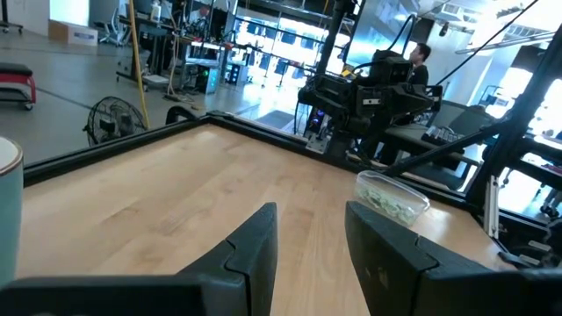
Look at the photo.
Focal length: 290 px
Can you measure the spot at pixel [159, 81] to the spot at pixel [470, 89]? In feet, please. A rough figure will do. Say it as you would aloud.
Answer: Thirteen feet
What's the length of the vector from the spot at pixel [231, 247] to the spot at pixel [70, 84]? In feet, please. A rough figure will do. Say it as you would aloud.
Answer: Thirteen feet
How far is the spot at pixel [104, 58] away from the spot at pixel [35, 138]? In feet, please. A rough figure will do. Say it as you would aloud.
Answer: Eleven feet
